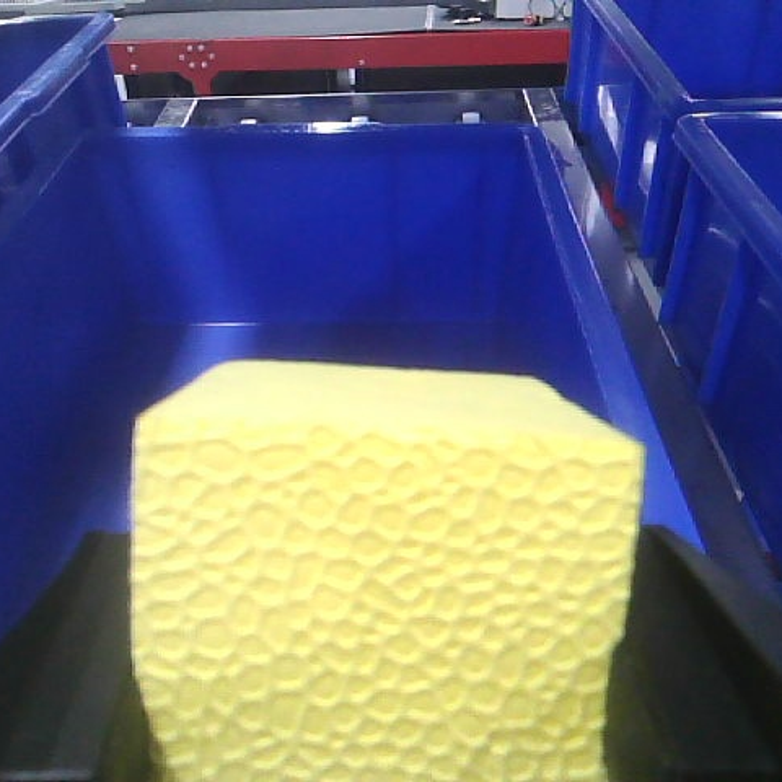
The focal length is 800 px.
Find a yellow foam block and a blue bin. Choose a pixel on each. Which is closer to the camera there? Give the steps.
Yellow foam block: at (383, 554), depth ~ 8.3 cm
Blue bin: at (777, 313), depth ~ 47.0 cm
Depths: 8.3 < 47.0
Closer to the camera: yellow foam block
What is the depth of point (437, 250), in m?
0.638
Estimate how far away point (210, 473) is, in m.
0.081
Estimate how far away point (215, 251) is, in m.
0.650
